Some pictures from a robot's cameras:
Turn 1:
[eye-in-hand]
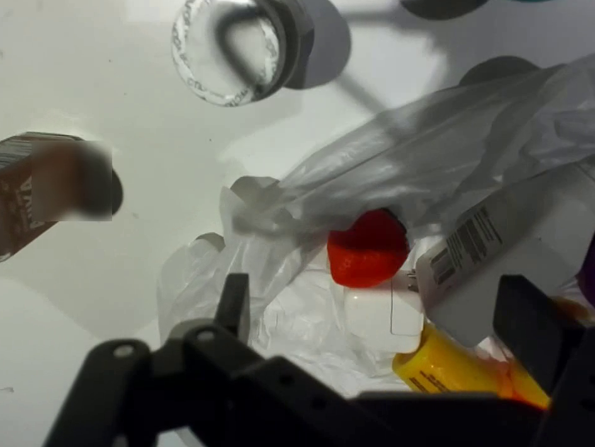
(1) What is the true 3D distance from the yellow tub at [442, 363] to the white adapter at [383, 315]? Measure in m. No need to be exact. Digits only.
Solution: 0.05
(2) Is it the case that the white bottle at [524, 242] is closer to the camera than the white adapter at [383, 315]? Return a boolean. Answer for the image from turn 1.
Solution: True
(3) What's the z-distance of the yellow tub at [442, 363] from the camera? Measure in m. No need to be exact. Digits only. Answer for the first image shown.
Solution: 0.27
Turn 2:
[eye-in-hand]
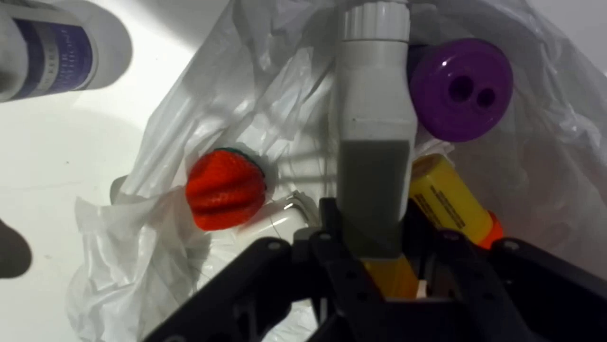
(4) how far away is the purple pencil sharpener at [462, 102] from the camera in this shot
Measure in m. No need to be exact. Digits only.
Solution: 0.15
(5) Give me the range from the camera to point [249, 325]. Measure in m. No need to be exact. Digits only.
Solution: 0.10
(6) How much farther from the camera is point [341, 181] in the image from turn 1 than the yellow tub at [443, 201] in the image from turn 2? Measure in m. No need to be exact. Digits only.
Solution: 0.04
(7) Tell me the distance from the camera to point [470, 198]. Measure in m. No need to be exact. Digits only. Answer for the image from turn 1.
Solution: 0.25
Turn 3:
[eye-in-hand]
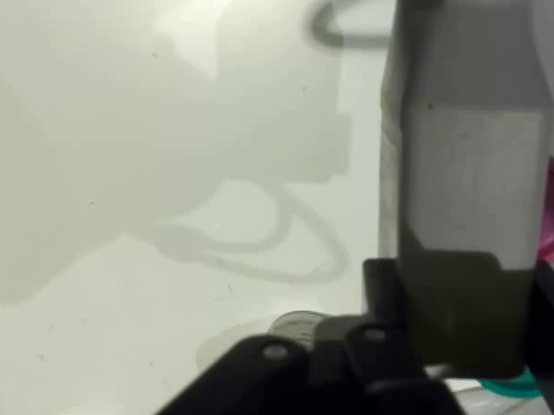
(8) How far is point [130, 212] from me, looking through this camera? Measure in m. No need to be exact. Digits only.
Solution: 0.36
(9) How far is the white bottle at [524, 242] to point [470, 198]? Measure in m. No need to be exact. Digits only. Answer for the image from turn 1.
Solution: 0.05
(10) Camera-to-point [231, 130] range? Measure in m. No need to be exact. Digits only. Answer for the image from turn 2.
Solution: 0.20
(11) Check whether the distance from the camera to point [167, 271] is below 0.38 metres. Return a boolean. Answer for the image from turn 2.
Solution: True
